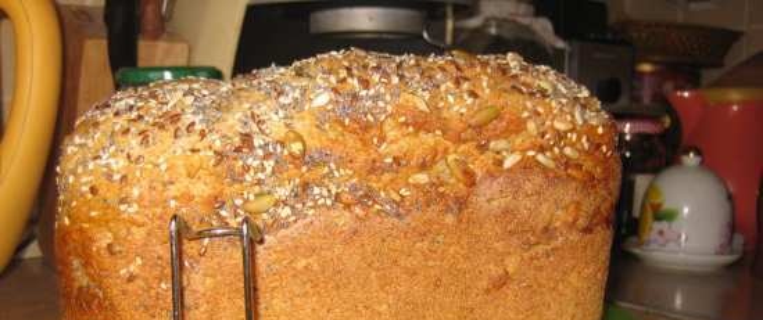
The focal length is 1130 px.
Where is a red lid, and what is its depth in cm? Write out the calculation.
Location: (640, 125)
Edges: (618, 125), (663, 126)
Apparent size = √((663 − 618)² + (126 − 125)²) = 45 px
Physical size ≈ 5.3 cm
Distance = focal length × physical size ÷ apparent size = 1130 × 5.3 ÷ 45 = 133.1 cm
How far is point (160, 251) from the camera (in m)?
0.770
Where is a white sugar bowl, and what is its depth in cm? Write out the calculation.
Location: (687, 211)
Edges: (683, 252), (692, 148)
Apparent size = √((692 − 683)² + (252 − 148)²) = 104 px
Physical size ≈ 11.5 cm
Distance = focal length × physical size ÷ apparent size = 1130 × 11.5 ÷ 104 = 125.0 cm
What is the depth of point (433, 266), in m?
0.809
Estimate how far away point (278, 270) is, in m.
0.786
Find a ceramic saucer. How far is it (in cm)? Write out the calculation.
Location: (687, 258)
Edges: (624, 248), (738, 258)
Apparent size = √((738 − 624)² + (258 − 248)²) = 114 px
Physical size ≈ 12.4 cm
Distance = focal length × physical size ÷ apparent size = 1130 × 12.4 ÷ 114 = 122.9 cm
